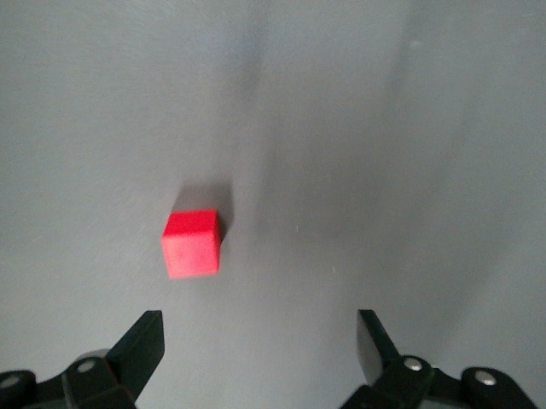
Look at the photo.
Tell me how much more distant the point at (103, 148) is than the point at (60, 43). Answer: 3.1 cm.
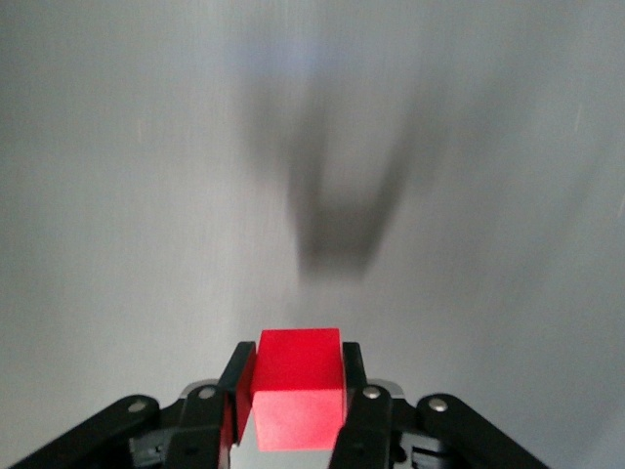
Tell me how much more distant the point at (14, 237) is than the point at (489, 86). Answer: 2.8 cm.
